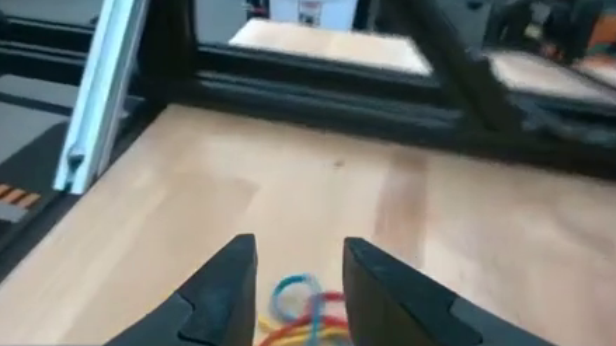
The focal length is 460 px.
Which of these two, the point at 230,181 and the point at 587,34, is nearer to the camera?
the point at 230,181

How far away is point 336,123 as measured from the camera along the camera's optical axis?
1.010 feet

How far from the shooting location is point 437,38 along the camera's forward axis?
262 millimetres

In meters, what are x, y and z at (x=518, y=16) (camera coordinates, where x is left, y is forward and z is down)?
(-0.781, 1.790, -0.589)

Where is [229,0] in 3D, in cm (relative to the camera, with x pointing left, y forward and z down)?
(49.7, 280.9, -107.9)

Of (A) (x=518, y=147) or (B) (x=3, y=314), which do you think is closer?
(B) (x=3, y=314)

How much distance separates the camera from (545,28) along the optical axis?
173.0 centimetres

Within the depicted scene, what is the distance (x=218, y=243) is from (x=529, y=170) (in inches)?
7.85

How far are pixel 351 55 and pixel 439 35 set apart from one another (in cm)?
15.9

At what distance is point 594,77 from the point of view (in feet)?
1.29

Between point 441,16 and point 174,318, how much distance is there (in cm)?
24.1

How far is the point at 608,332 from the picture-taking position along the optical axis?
0.673 feet

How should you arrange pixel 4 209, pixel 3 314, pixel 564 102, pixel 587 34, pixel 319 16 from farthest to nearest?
pixel 319 16
pixel 587 34
pixel 4 209
pixel 564 102
pixel 3 314

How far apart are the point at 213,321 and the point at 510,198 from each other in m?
0.25

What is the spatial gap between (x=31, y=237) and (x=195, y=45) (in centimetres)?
16.6

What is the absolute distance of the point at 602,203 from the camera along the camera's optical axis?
0.28m

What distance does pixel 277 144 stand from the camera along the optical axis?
296mm

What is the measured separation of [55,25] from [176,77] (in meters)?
0.14

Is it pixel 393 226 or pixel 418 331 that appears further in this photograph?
pixel 393 226

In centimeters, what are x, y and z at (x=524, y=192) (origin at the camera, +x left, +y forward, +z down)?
(-12.5, 27.8, 1.2)

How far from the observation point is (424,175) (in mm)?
283

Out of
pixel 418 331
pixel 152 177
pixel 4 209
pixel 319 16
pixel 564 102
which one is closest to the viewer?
pixel 418 331

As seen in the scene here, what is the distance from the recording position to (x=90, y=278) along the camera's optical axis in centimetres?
19.8
